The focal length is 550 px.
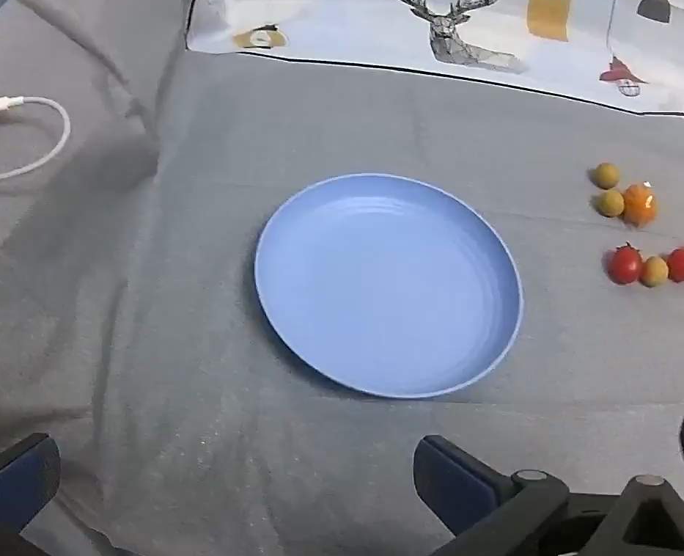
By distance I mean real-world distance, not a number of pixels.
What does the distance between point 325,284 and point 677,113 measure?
0.508 m

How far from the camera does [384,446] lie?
0.343 metres

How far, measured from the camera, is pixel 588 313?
0.410 m

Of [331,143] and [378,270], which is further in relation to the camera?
[331,143]

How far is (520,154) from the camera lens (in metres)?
0.524

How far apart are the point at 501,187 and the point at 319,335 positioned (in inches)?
9.27

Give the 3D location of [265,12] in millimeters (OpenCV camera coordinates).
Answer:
(-90, -358, 666)

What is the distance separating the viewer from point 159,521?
0.308 meters

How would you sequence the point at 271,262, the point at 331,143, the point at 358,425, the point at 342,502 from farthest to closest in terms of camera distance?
the point at 331,143, the point at 271,262, the point at 358,425, the point at 342,502

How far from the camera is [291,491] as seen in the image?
324mm

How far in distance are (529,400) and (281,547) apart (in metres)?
0.196

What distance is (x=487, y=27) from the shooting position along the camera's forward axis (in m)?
0.655

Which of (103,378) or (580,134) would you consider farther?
(580,134)

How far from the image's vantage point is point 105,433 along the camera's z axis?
1.108 feet

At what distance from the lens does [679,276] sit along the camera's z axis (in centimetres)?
42.1

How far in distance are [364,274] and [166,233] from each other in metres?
0.177

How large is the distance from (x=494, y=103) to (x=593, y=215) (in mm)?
179

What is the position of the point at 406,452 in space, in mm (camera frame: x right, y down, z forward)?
(44, 112, 341)

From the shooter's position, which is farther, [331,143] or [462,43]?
[462,43]

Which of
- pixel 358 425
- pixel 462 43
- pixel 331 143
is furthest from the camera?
pixel 462 43

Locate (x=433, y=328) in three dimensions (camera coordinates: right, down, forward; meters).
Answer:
(0.067, 0.035, 0.390)

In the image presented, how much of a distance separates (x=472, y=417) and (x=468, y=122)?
1.070 ft

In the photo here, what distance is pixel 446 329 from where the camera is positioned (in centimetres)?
38.8
